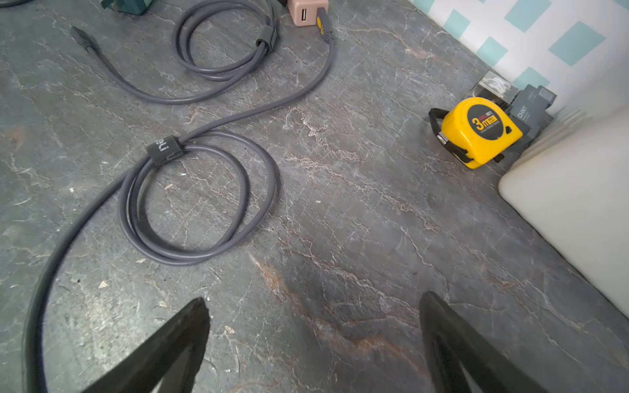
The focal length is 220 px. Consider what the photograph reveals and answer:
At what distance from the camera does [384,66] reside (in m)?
0.249

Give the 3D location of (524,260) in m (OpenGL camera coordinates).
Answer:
(0.174, -0.053, -0.178)

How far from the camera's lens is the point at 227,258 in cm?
16.0

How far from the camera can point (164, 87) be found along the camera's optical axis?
212mm

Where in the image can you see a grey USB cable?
(165, 151)

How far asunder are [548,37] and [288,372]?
0.403 meters

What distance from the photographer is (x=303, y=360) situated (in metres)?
0.141

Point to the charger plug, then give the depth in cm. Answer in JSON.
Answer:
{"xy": [306, 14], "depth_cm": 25.8}

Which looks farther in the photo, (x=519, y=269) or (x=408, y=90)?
(x=408, y=90)

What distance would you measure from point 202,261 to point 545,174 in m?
0.252

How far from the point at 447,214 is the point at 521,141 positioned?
104 mm

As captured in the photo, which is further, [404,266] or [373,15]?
[373,15]

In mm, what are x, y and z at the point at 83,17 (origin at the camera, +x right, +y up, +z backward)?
(-245, 174, -237)

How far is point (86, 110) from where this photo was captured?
0.195 metres

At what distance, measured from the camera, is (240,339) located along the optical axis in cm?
14.3

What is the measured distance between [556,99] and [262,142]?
1.159 ft

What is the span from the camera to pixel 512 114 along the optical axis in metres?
0.208

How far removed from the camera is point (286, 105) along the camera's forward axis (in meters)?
0.217

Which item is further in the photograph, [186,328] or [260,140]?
[260,140]

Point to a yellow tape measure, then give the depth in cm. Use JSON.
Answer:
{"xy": [479, 131], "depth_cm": 19.1}
